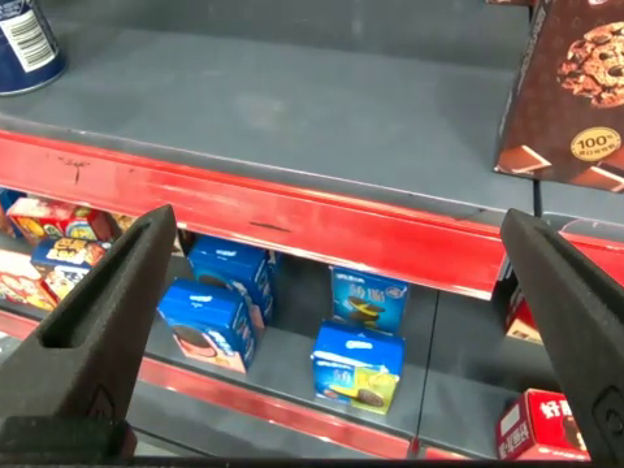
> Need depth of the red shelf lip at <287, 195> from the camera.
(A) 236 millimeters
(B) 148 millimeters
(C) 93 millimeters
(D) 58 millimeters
A
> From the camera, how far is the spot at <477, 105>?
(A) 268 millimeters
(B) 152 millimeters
A
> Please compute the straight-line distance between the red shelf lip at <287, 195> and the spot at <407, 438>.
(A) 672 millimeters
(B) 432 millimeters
B
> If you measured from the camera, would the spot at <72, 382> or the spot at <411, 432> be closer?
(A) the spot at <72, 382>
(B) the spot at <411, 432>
A
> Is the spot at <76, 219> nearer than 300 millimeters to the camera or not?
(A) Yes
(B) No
B
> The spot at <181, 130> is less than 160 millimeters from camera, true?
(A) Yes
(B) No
B
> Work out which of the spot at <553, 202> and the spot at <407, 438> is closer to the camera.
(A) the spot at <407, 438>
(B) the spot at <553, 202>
B
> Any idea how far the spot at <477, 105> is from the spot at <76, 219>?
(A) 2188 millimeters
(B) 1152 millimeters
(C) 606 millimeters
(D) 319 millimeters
C
